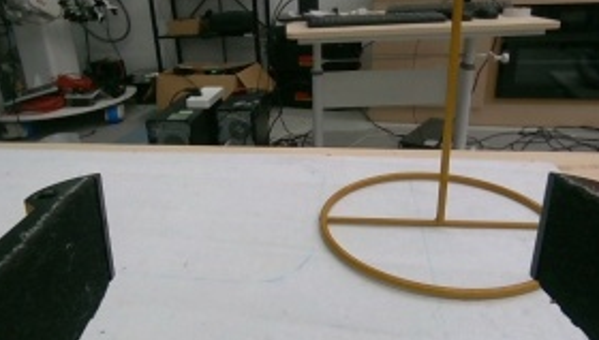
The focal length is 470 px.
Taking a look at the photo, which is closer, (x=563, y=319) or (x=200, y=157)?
(x=563, y=319)

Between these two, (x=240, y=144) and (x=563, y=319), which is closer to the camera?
(x=563, y=319)

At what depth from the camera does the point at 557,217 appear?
9.1 cm

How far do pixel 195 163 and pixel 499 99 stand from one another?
7.889 feet

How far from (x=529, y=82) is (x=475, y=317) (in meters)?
2.537

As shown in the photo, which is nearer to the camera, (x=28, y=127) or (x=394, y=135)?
(x=394, y=135)

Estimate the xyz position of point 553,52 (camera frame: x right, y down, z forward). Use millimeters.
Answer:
(1263, -590, 2393)

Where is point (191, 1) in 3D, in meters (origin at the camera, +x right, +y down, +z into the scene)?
(-0.776, -1.209, 3.274)

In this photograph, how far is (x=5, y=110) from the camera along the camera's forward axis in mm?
2587

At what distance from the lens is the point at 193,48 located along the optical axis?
333.0cm

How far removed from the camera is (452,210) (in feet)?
1.117

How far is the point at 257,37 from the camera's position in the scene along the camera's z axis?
9.665ft

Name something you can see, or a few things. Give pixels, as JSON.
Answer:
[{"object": "yellow wire hat stand", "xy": [452, 73]}]

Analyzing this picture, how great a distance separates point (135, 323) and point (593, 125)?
274.0 centimetres

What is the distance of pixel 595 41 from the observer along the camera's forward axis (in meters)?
2.333

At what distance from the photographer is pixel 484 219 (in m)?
0.329

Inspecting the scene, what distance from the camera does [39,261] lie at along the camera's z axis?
0.067 metres

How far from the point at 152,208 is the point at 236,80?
2285 mm
